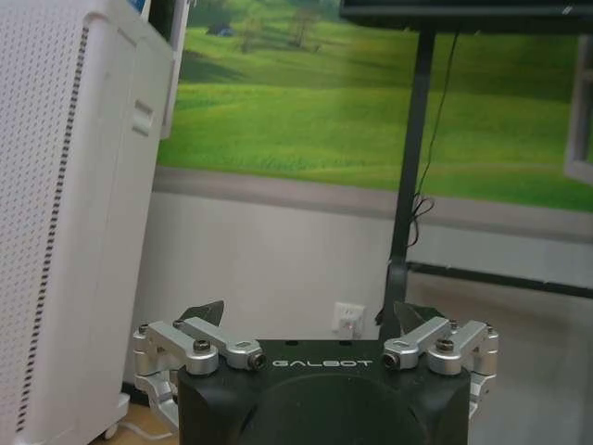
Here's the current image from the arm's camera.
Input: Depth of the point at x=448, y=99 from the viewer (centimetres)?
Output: Its depth is about 102.9 centimeters.
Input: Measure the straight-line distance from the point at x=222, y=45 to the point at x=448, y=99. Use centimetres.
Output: The distance is about 71.9 centimeters.
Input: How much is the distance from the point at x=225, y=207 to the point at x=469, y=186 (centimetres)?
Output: ~71.5 centimeters
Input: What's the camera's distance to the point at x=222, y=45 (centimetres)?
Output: 116.6 centimeters, roughly.
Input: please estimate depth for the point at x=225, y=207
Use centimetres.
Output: 113.6 centimeters.
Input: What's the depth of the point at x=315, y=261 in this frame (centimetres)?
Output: It's roughly 107.7 centimeters from the lens.
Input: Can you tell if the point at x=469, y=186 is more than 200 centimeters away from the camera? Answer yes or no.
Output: no
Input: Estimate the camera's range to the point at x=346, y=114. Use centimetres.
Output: It's roughly 108.1 centimeters from the lens.
